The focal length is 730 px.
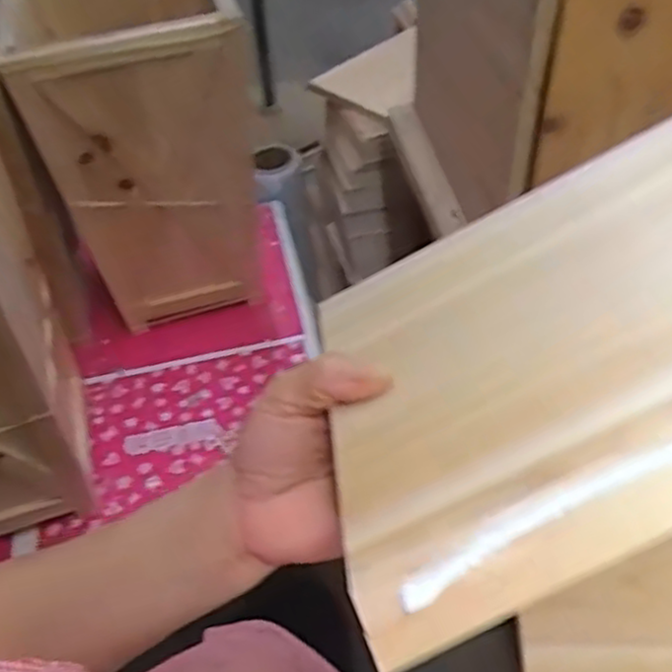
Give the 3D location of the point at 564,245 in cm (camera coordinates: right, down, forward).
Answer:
(10.4, -4.2, 33.4)

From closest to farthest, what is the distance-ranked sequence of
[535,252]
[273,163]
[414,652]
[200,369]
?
[414,652], [535,252], [200,369], [273,163]

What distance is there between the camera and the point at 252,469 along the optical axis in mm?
351

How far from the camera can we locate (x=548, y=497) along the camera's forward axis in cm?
22.7

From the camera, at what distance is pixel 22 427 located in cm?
72.6

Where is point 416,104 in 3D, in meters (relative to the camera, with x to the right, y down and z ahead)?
(0.108, -0.308, 0.964)

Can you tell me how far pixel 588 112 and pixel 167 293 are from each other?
2.049ft

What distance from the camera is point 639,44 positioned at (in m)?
0.562

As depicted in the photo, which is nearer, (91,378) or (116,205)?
(116,205)

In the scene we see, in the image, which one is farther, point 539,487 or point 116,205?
point 116,205

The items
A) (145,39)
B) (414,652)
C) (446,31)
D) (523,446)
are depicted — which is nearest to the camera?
(414,652)

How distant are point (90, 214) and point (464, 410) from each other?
71.7 cm

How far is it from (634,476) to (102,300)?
887mm

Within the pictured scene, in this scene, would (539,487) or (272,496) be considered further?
(272,496)

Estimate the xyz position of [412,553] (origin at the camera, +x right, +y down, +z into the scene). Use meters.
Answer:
(0.025, 0.070, 0.237)

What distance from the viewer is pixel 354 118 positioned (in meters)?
1.063

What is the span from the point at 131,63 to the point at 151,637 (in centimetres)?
59.3

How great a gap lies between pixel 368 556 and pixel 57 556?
0.213 metres

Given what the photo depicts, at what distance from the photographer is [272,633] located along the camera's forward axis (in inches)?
27.93

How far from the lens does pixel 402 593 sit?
0.231 meters

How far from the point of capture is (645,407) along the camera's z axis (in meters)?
0.234

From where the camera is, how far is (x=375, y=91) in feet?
3.895

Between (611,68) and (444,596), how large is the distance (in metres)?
0.491
